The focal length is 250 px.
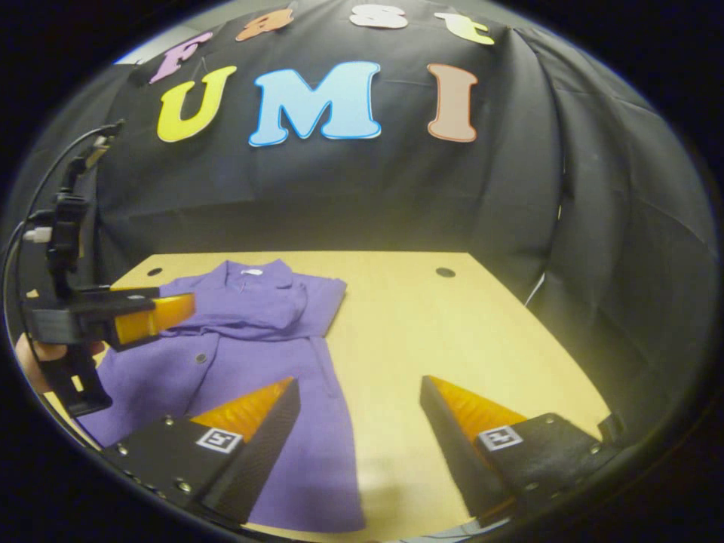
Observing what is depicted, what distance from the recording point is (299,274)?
0.552m

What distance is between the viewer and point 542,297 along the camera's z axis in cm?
62.1

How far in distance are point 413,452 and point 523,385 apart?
0.641 ft

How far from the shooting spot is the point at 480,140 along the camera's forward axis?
54.0 centimetres

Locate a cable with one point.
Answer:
(53, 170)

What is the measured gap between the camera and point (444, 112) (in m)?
0.490

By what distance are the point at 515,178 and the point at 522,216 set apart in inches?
5.17

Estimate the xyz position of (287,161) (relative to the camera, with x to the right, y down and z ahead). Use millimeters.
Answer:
(-194, -329, 557)

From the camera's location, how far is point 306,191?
60.3cm

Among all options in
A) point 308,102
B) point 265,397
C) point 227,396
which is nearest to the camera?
point 265,397

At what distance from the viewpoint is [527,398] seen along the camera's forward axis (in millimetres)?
230

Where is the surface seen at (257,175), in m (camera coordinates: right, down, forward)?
(-0.283, -0.300, 0.570)

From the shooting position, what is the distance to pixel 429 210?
654mm

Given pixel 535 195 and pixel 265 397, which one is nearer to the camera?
pixel 265 397

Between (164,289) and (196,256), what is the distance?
0.235 metres

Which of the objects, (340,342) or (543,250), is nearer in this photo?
(340,342)

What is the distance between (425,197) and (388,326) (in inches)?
17.34

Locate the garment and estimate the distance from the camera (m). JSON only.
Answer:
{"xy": [253, 309], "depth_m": 0.336}

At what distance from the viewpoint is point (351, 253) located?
692 millimetres
